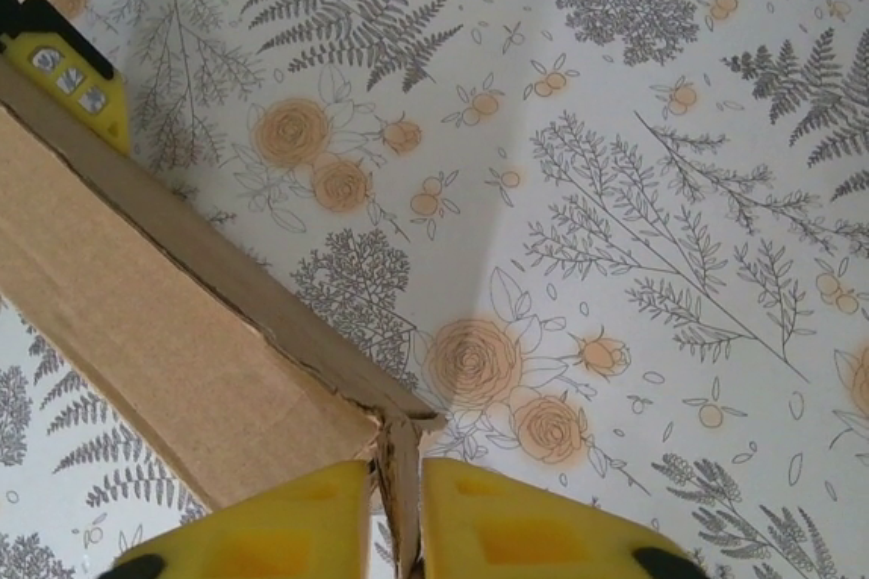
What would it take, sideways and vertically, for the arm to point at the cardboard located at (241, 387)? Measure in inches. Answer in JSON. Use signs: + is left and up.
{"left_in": 1.1, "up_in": 0.1}

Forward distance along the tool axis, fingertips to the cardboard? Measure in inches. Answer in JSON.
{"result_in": 0.9}

